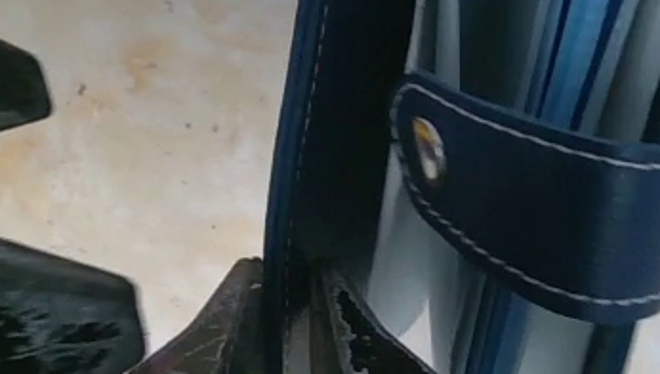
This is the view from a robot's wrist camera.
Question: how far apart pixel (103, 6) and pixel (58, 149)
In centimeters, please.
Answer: 4.0 centimeters

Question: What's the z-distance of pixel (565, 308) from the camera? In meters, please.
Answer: 0.097 meters

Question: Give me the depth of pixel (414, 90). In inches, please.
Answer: 4.1 inches

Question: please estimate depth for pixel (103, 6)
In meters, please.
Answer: 0.194 meters

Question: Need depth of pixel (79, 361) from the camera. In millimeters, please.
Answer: 98 millimeters

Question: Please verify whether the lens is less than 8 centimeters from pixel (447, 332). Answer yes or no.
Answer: no

